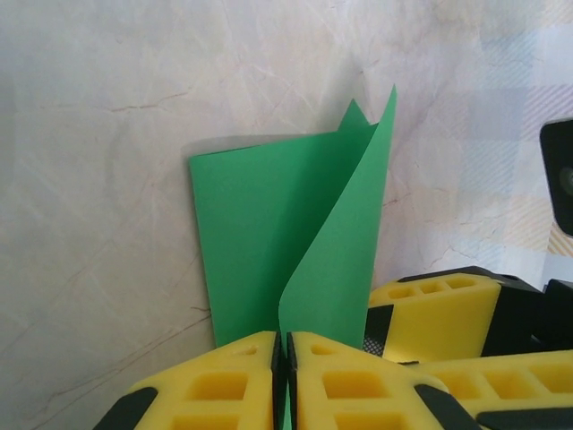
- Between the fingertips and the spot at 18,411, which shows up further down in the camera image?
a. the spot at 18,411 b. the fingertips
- a
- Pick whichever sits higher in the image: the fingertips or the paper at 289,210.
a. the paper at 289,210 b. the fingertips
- a
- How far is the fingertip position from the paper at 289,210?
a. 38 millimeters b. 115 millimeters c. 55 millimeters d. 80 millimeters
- a
